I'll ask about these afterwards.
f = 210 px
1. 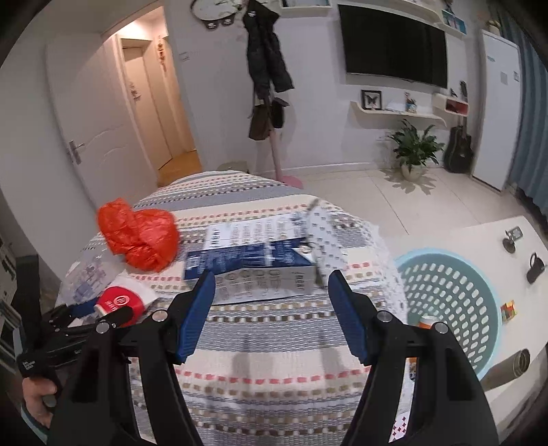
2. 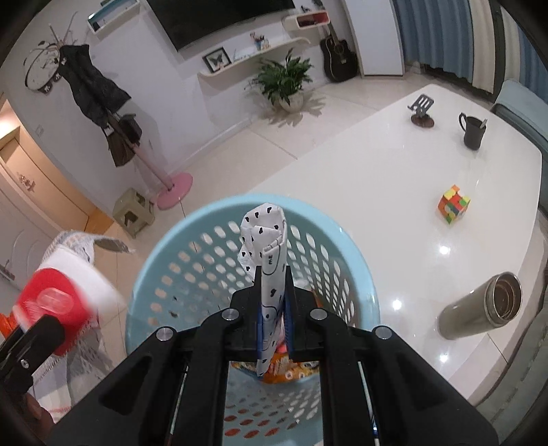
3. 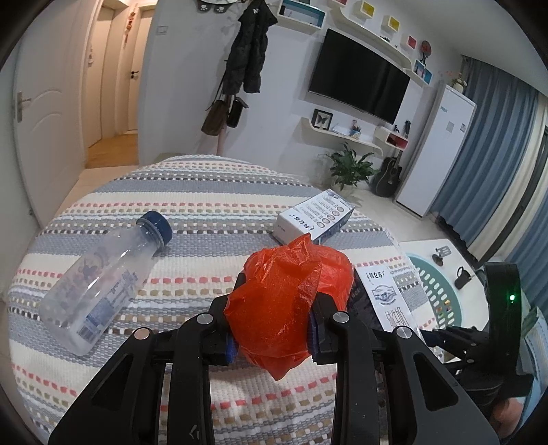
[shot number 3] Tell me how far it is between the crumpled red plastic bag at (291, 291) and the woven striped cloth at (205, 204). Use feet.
The segment joining the crumpled red plastic bag at (291, 291) and the woven striped cloth at (205, 204) has a length of 0.8 feet.
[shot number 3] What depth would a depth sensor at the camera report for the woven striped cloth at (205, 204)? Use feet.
The woven striped cloth at (205, 204) lies at roughly 0.9 feet from the camera.
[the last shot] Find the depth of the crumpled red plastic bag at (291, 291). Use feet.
The estimated depth of the crumpled red plastic bag at (291, 291) from the camera is 0.3 feet.
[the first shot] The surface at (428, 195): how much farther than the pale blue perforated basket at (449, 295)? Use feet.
From the camera, the surface at (428, 195) is more distant than the pale blue perforated basket at (449, 295) by 3.6 feet.
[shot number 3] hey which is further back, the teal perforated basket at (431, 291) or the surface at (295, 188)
Seen from the camera, of the teal perforated basket at (431, 291) and the surface at (295, 188) the further one is the teal perforated basket at (431, 291).
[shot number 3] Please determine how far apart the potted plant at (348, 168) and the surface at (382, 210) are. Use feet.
The distance from the potted plant at (348, 168) to the surface at (382, 210) is 2.3 feet.
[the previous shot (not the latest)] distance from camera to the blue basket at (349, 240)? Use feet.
The range from the camera to the blue basket at (349, 240) is 0.5 feet.
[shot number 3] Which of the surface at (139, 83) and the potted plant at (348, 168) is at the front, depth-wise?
Out of the surface at (139, 83) and the potted plant at (348, 168), closest to the camera is the surface at (139, 83).
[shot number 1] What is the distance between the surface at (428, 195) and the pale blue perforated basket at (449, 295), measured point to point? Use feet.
Going straight from the surface at (428, 195) to the pale blue perforated basket at (449, 295) covers 4.9 feet.
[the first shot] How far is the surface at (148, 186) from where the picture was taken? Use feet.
Along the camera's viewing axis, the surface at (148, 186) is 6.7 feet out.
